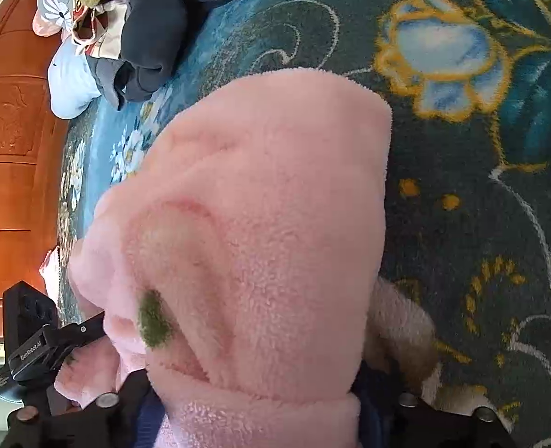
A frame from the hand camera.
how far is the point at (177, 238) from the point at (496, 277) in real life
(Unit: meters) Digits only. 0.12
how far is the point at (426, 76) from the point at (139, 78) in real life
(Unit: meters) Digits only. 0.31
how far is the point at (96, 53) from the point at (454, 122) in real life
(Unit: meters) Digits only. 0.41
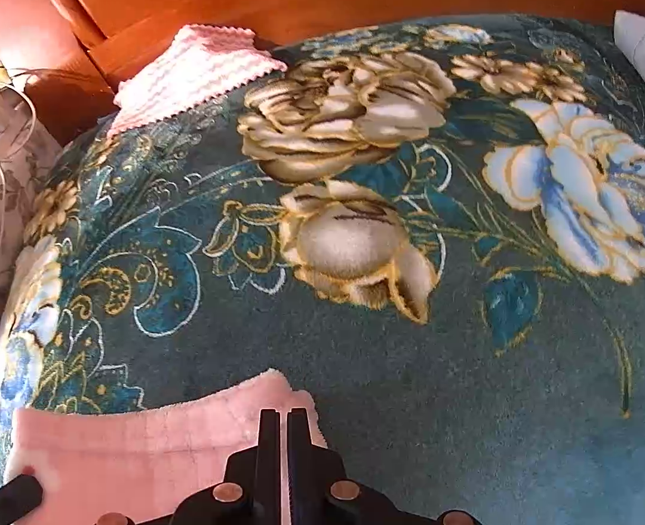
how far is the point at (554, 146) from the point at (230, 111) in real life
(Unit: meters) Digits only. 0.31
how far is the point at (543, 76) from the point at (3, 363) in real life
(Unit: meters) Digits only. 0.62
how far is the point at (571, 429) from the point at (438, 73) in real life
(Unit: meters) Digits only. 0.34
